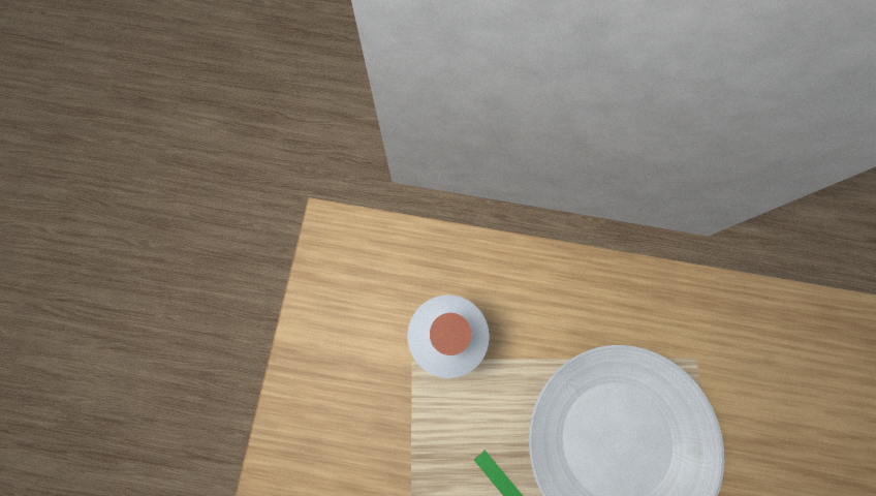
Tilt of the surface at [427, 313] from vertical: 36°
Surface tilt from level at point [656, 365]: 33°
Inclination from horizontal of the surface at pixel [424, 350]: 54°
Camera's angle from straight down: 13°
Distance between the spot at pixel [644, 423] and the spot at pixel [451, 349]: 0.243 metres
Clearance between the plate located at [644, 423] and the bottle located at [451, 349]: 0.069 metres
